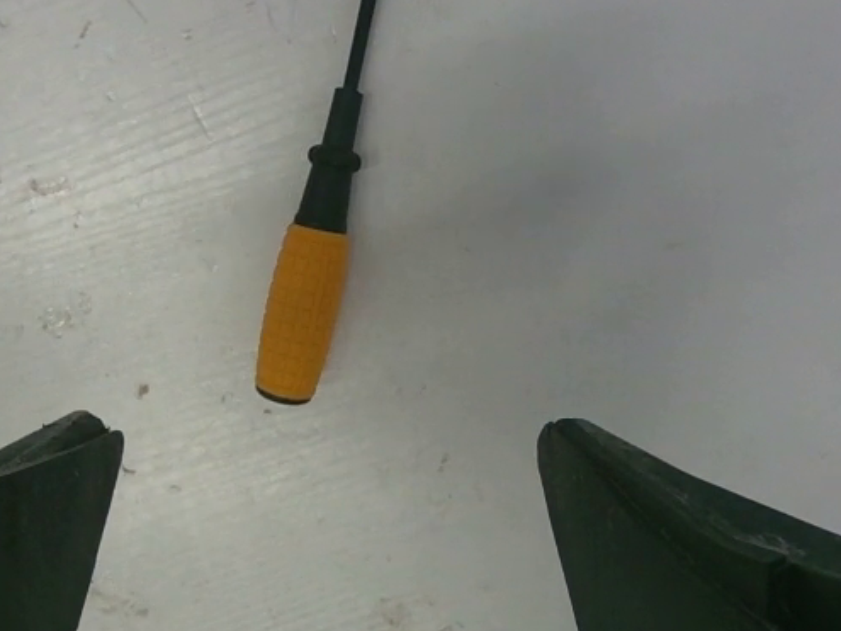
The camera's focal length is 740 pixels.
Suppose the wrist-camera picture is spun 180 degrees. Of the screwdriver at (x=311, y=266) or the thin dark shaft at (x=357, y=60), which ends up closer to the image's top?
the screwdriver

Using top-left origin pixel coordinates, which of the screwdriver at (x=311, y=266) or the thin dark shaft at (x=357, y=60) has the minimum vertical coordinate?
the thin dark shaft

